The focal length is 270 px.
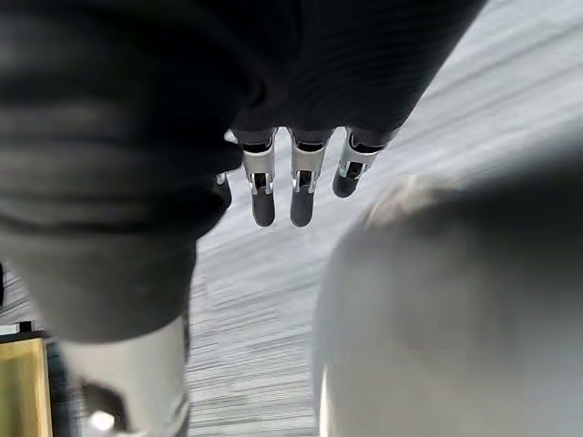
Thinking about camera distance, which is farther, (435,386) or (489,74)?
(489,74)

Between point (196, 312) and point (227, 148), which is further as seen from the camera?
point (196, 312)

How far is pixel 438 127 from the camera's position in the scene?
0.524m

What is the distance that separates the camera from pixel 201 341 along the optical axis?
2.379 ft

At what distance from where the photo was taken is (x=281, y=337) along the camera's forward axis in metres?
0.626

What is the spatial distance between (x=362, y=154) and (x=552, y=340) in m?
0.160

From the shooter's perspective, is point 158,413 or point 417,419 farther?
point 417,419

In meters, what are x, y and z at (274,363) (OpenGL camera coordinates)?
(-0.021, -0.306, -0.626)

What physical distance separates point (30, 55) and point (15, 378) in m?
1.189

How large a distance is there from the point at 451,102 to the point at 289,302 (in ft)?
1.708

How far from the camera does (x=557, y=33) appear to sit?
454 mm

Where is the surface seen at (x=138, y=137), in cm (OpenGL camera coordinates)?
(-2.2, 1.4, -4.1)

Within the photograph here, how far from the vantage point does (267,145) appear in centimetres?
11.2

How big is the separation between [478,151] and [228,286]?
608mm

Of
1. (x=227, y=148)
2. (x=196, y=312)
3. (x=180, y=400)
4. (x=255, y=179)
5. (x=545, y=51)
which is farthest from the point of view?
(x=196, y=312)

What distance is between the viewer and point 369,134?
9.9 centimetres

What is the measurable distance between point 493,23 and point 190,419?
3.634ft

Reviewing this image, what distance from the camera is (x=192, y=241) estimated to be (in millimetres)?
59

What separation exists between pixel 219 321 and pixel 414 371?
587mm

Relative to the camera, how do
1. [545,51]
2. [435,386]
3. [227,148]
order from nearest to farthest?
[227,148] < [435,386] < [545,51]

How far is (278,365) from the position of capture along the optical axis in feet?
2.039

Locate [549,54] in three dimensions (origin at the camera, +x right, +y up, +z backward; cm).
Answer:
(45.8, 30.3, -45.7)

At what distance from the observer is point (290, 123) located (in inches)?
2.86
